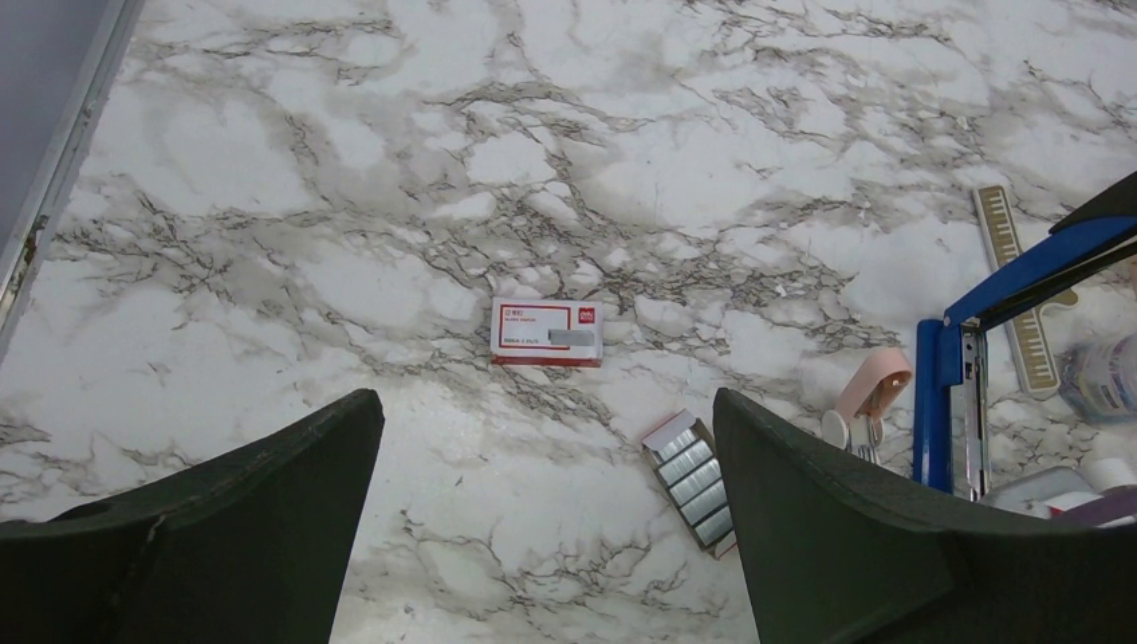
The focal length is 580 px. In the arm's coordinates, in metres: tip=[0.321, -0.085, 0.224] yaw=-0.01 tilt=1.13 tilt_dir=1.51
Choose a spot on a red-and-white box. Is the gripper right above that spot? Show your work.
Red-and-white box: pixel (546, 332)
Where the gripper would land: (523, 447)
Error right in the image ~ 0.012 m
Error up in the image ~ 0.068 m
Image right, in the arm's axes = (cos(yaw), sin(yaw)) = (cos(-0.01), sin(-0.01)) = (1.000, -0.010)
Image up, in the arm's axes = (-sin(yaw), cos(yaw)) = (0.010, 1.000)
Move = error right * image right + error up * image up = 0.012 * (1.000, -0.010) + 0.068 * (0.010, 1.000) = (0.013, 0.068) m
Target = tip + move = (0.321, -0.085) + (0.013, 0.068) = (0.334, -0.017) m
Distance to move = sqrt(0.013**2 + 0.068**2) = 0.069 m
Lined up (within 0.02 m)? 0.069 >= 0.02, so no
